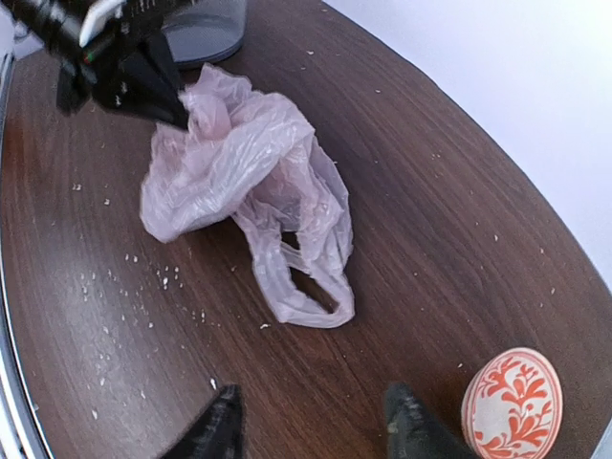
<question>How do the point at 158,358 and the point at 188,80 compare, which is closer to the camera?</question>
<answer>point at 158,358</answer>
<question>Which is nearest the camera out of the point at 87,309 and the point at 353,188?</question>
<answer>point at 87,309</answer>
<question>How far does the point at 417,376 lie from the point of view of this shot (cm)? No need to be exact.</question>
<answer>27</answer>
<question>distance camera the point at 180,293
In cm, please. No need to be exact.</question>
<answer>28</answer>
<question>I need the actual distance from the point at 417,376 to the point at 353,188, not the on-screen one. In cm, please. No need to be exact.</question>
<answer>21</answer>
